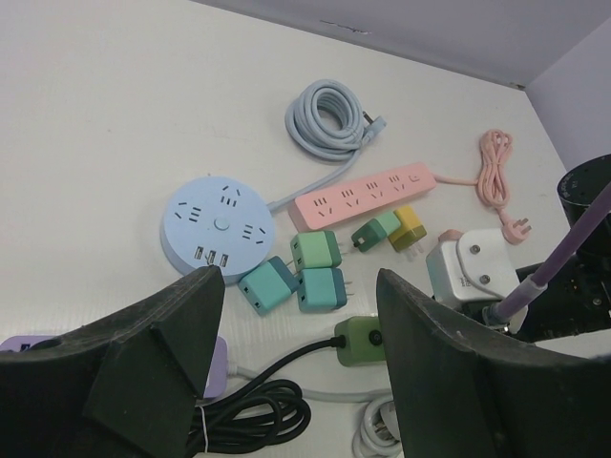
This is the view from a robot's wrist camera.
**Is it wrong to say the pink plug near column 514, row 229 isn't to the left of the pink power strip?**
No

**If the gripper were directly over the pink plug but should be over the pink power strip, which way should it shift to correct the error, right or left?**
Left

